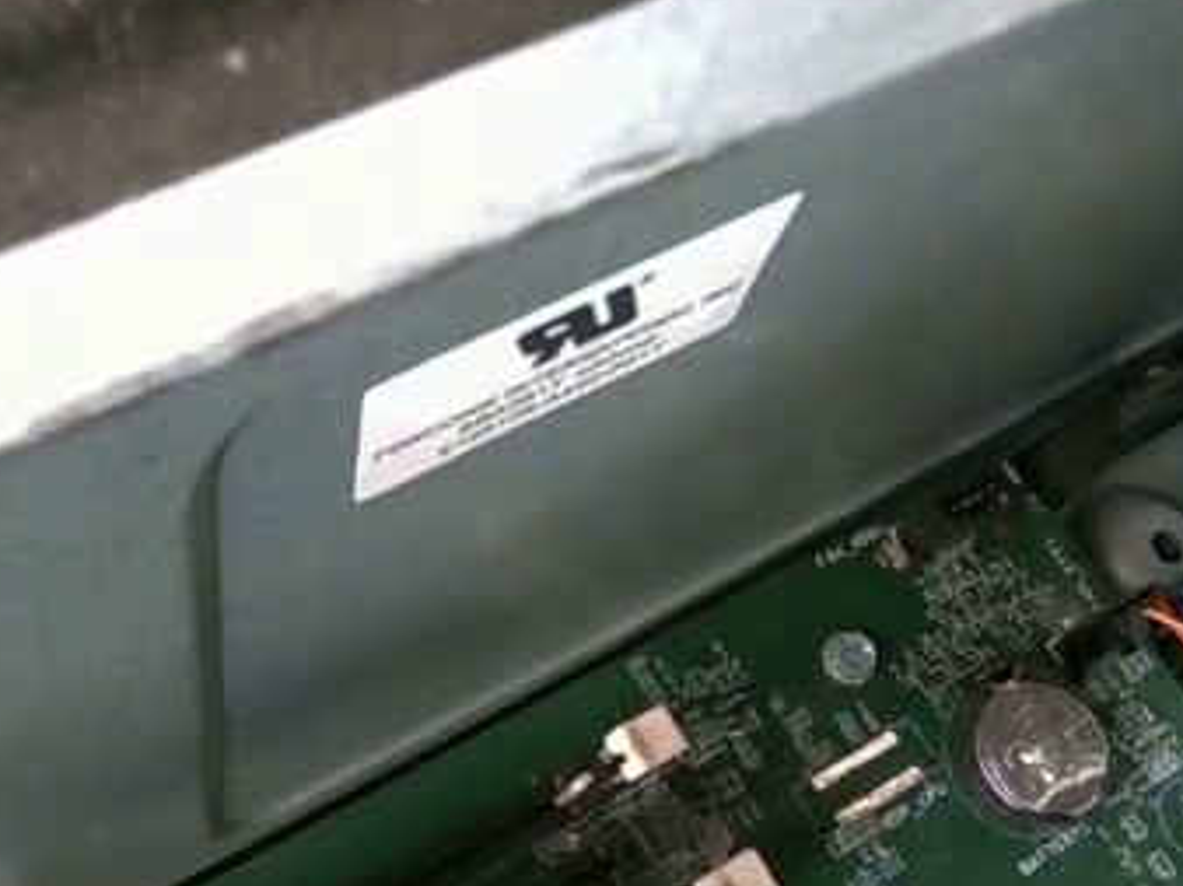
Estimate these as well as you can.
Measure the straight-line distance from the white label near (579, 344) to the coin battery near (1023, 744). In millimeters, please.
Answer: approx. 135 millimeters
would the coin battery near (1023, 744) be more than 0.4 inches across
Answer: yes
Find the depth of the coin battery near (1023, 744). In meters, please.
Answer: approx. 0.191 meters
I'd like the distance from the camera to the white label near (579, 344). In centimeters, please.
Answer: approx. 8.5 centimeters
